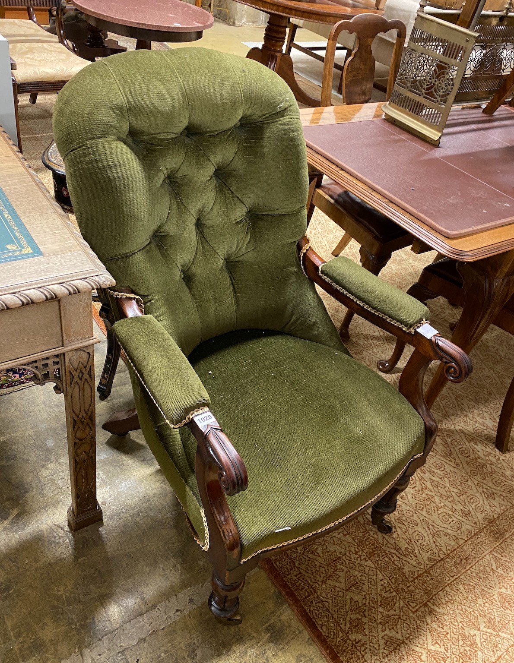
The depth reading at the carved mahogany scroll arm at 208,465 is 4.7ft.
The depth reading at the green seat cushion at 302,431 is 5.4ft.
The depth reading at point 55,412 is 6.9ft.
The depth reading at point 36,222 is 4.9ft.
